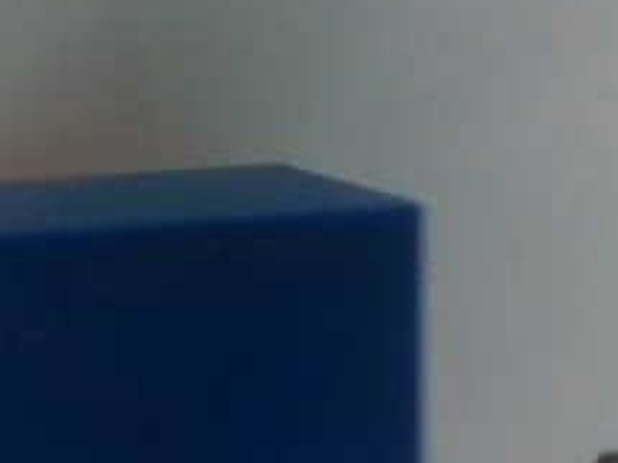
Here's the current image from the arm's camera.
Q: What's the spatial distance between the surface at [323, 145] and the surface at [547, 372] (m)? Round it. Use a full sentence.
A: A string stretched from the surface at [323, 145] to the surface at [547, 372] would measure 0.06 m.
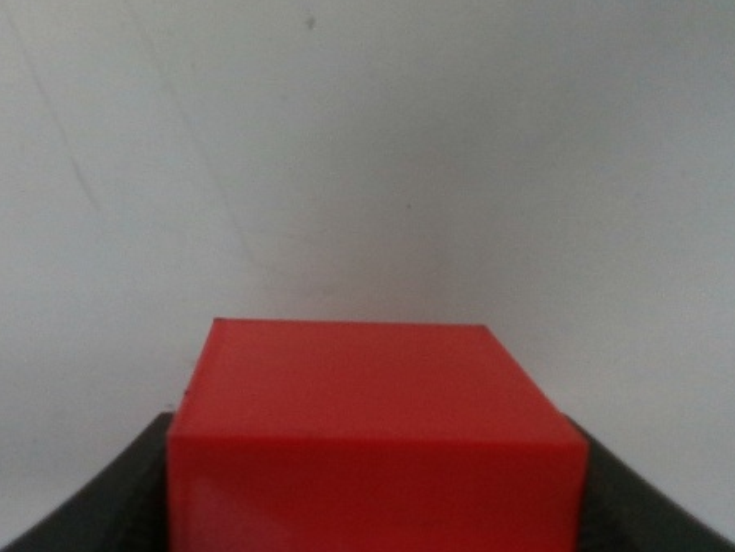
Q: What's the spatial distance between the surface at [110, 250] and the surface at [97, 204] (m)? Round it. Use a full sentence.
A: A string stretched from the surface at [110, 250] to the surface at [97, 204] would measure 0.01 m.
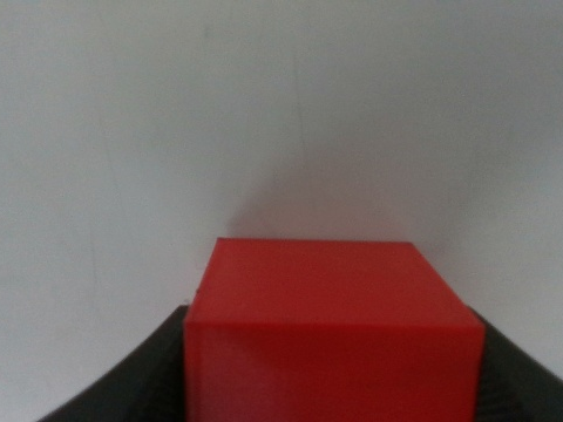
Q: What's the spatial distance between the red cube located at [332, 334] and the surface at [11, 225] (m)? Round it. Use a full sentence.
A: A string stretched from the red cube located at [332, 334] to the surface at [11, 225] would measure 0.09 m.
